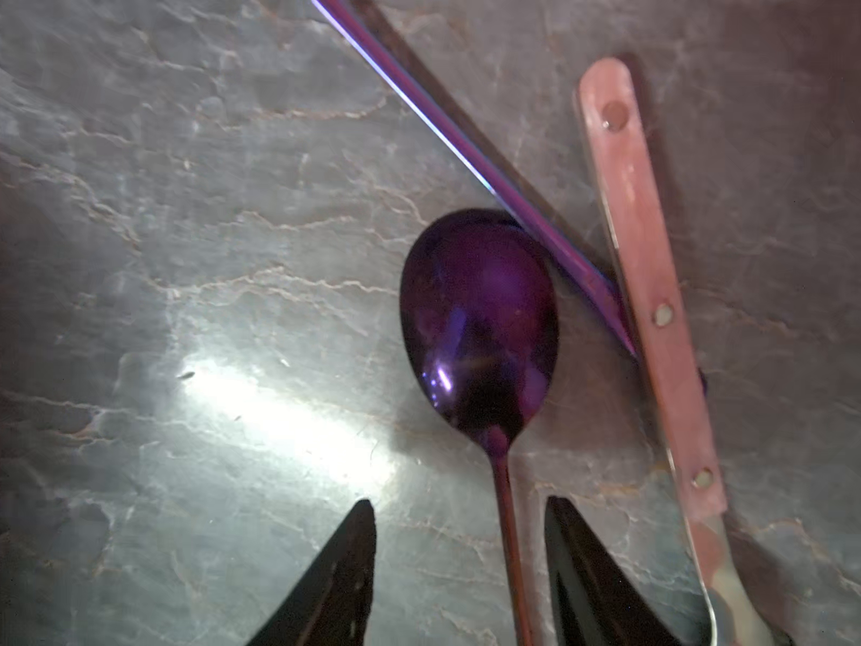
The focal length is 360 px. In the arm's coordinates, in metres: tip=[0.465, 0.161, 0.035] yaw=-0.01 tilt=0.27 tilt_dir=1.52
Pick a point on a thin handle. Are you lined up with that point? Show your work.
Thin handle: at (518, 613)
Spot straight below the gripper: (461, 475)
Error right in the image ≈ 0.019 m
Error up in the image ≈ -0.048 m
Image right, in the arm's axes = (cos(yaw), sin(yaw)) = (cos(-0.01), sin(-0.01)) = (1.000, -0.010)
Image up, in the arm's axes = (-sin(yaw), cos(yaw)) = (0.010, 1.000)
Move = error right × image right + error up × image up = 0.019 × (1.000, -0.010) + (-0.048) × (0.010, 1.000) = (0.019, -0.048) m
Target = tip + move = (0.465, 0.161) + (0.019, -0.048) = (0.484, 0.113) m
Length of the move = √(0.019² + (-0.048)²) = 0.052 m
Lined up (within 0.02 m)? 0.052 ≥ 0.02, so no
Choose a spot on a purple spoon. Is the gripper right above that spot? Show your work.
Purple spoon: at (475, 294)
Spot straight below the gripper: (461, 475)
Error right in the image ≈ 0.003 m
Error up in the image ≈ 0.056 m
Image right, in the arm's axes = (cos(yaw), sin(yaw)) = (cos(-0.01), sin(-0.01)) = (1.000, -0.010)
Image up, in the arm's axes = (-sin(yaw), cos(yaw)) = (0.010, 1.000)
Move = error right × image right + error up × image up = 0.003 × (1.000, -0.010) + 0.056 × (0.010, 1.000) = (0.004, 0.056) m
Target = tip + move = (0.465, 0.161) + (0.004, 0.056) = (0.469, 0.217) m
Length of the move = √(0.004² + 0.056²) = 0.056 m
Lined up (within 0.02 m)? 0.056 ≥ 0.02, so no
